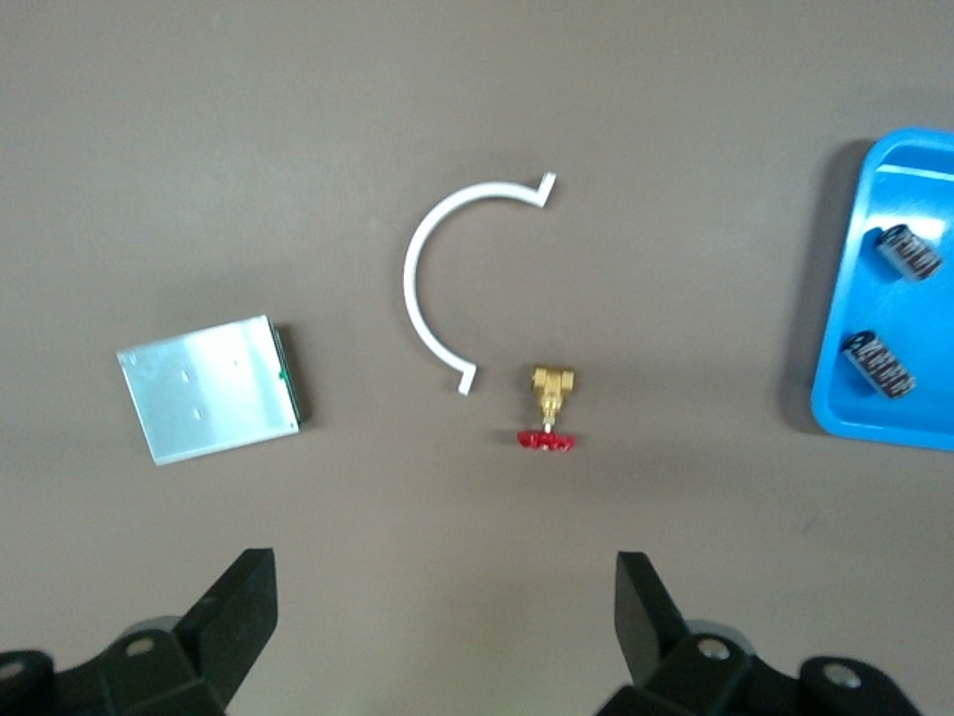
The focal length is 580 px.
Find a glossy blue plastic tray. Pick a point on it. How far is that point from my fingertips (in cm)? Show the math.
Where the fingertips would meet: pixel (445, 582), depth: about 16.4 cm
Glossy blue plastic tray: pixel (905, 185), depth: about 50.5 cm
Forward = object depth - fingertip depth = 50.5 - 16.4 = 34.1 cm
Right of the fingertips: about 38.4 cm
Down from the fingertips: about -22.0 cm
Total distance = sqrt(forward^2 + right^2 + down^2) = sqrt(34.1^2 + 38.4^2 + (-22.0)^2) = 55.9 cm
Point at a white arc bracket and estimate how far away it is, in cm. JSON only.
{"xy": [495, 190], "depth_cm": 47.4}
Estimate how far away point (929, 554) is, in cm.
56.2
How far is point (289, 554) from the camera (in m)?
0.54
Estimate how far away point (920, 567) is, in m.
0.56
